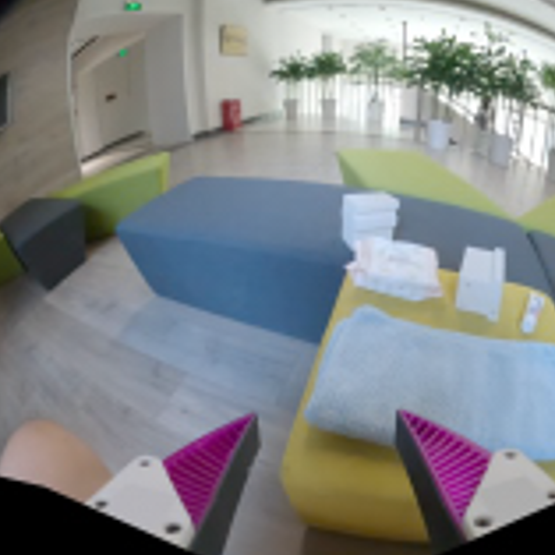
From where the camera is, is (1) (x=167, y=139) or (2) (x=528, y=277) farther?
(1) (x=167, y=139)

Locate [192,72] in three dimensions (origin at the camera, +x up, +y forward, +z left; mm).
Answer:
(3434, 4188, 1545)

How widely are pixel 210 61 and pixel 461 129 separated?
14.269ft

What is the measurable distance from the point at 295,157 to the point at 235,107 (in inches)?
108.80

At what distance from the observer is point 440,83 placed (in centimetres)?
289.5

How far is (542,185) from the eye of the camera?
2.474 m

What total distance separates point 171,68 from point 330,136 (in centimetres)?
298.9

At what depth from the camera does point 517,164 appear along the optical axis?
3.128 meters

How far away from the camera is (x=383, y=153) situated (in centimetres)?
133.2

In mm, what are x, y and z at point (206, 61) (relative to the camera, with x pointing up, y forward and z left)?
(3743, 4284, 1367)

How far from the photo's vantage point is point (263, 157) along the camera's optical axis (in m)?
3.323

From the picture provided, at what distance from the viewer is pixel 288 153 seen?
3360 millimetres

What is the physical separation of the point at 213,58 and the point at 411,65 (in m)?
3.336

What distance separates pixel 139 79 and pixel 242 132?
3.578 m

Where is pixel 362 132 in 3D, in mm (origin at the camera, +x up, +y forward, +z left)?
(2284, 4323, -1247)

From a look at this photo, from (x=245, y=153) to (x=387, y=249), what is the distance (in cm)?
339.0

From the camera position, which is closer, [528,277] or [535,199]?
[528,277]

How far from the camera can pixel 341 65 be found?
4.936 m

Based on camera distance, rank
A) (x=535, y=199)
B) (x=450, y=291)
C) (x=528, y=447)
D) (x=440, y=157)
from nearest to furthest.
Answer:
1. (x=528, y=447)
2. (x=450, y=291)
3. (x=535, y=199)
4. (x=440, y=157)

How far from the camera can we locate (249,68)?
5.164 metres

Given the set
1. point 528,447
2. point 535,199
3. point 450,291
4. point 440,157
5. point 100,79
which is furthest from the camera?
point 100,79

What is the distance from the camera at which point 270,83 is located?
5.800 m

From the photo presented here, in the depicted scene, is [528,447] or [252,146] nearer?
[528,447]
